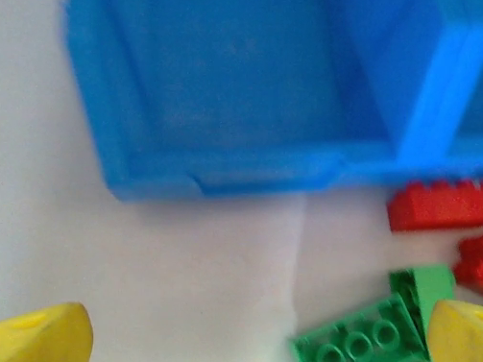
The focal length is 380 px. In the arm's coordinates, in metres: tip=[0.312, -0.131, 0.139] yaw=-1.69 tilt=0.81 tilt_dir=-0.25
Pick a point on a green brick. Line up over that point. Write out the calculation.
Green brick: pixel (358, 359)
Where the gripper would land: (230, 321)
Gap right in the image ≈ 0.063 m
Gap up in the image ≈ -0.019 m
Image right, in the arm's axes = (cos(yaw), sin(yaw)) = (cos(-1.69), sin(-1.69)) = (-0.119, -0.993)
Image up, in the arm's axes = (-sin(yaw), cos(yaw)) = (0.993, -0.119)
Move = gap right × image right + gap up × image up = 0.063 × (-0.119, -0.993) + (-0.019) × (0.993, -0.119) = (-0.026, -0.060) m
Target = tip + move = (0.312, -0.131) + (-0.026, -0.060) = (0.286, -0.191) m
Length of the move = √((-0.026)² + (-0.060)²) = 0.065 m
Lined up already (within 0.02 m)? 0.065 ≥ 0.02, so no
